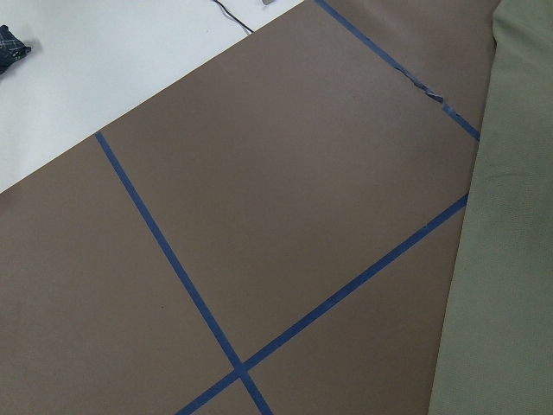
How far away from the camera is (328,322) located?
0.446 meters

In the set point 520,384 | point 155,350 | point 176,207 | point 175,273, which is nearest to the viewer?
point 520,384

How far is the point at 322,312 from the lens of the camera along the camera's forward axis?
451 millimetres

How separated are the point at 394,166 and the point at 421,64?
16.7 cm

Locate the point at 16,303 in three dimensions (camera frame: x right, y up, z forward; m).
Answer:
(-0.327, -0.118, 0.503)

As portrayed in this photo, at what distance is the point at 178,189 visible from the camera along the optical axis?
0.538 meters

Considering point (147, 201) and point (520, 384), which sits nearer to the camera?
point (520, 384)

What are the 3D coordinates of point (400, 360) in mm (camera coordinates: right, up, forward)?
(130, -158, 422)

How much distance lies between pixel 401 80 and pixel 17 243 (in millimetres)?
568

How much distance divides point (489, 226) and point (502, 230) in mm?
14

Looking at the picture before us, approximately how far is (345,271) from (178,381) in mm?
223

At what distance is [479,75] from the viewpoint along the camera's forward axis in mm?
544

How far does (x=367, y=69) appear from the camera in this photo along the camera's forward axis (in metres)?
0.573

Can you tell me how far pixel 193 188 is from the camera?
0.536 metres

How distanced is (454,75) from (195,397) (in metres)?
0.521

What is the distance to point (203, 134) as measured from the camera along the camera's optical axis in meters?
0.568

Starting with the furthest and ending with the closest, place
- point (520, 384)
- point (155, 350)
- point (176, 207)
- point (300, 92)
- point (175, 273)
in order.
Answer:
point (300, 92)
point (176, 207)
point (175, 273)
point (155, 350)
point (520, 384)

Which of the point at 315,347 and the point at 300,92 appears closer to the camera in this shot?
the point at 315,347

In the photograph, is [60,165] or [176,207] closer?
[176,207]

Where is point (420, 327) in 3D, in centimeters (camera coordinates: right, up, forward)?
(15.4, -12.6, 43.1)

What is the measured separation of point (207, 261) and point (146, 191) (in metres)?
0.137

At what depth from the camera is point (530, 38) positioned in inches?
21.80

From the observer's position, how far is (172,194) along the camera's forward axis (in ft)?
1.760
